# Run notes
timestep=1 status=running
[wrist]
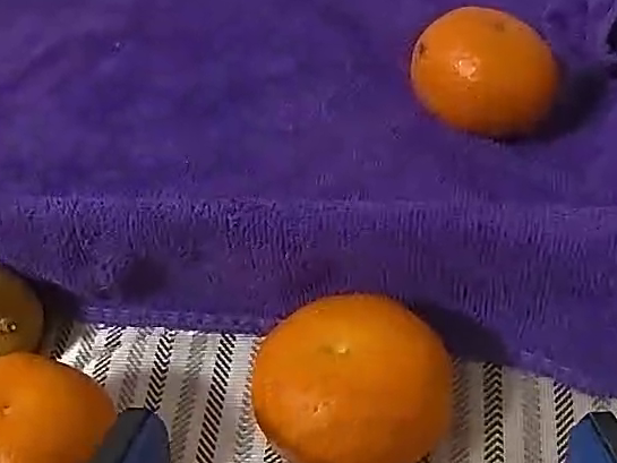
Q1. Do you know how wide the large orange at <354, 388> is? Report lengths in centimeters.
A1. 3.9

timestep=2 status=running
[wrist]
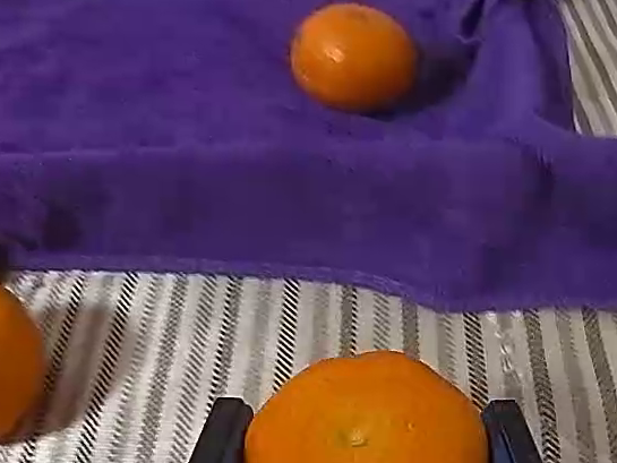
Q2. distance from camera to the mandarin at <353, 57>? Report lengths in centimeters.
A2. 21.5

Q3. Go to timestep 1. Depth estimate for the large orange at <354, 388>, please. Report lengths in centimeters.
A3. 12.7

